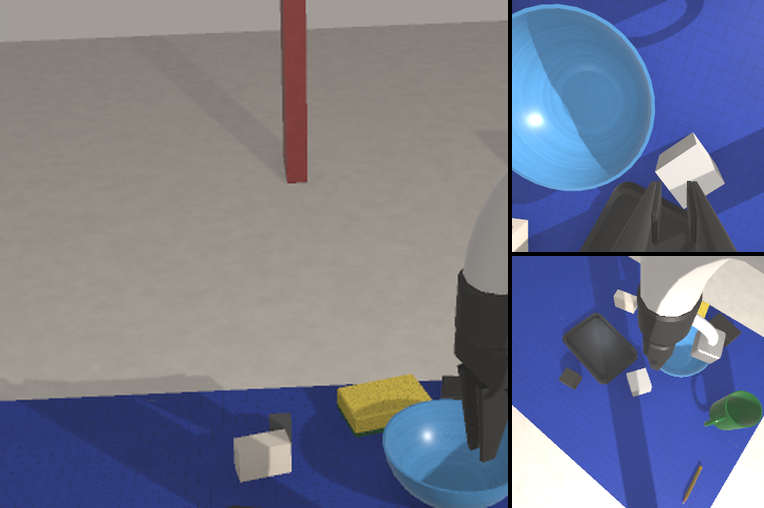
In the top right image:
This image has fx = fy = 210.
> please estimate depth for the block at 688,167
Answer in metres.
0.201 m
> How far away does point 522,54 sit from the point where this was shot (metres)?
0.225 m
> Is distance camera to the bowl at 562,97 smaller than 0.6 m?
yes
